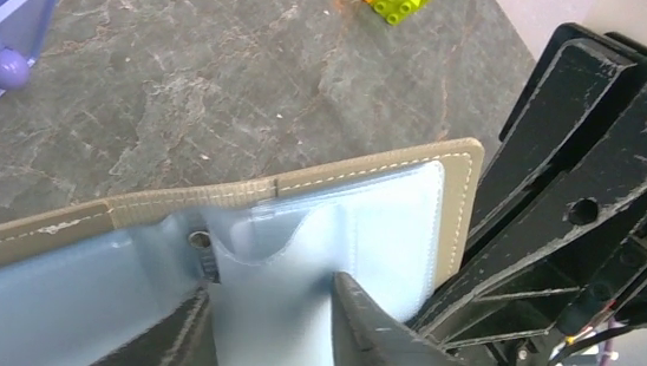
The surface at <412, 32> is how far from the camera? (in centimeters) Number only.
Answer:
50.8
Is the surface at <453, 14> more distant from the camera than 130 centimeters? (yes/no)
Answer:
No.
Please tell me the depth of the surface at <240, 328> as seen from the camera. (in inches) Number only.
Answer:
5.1
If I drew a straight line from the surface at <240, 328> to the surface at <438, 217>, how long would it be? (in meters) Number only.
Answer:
0.064
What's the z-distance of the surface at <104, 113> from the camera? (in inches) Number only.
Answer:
11.4
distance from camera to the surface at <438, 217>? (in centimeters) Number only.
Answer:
14.9
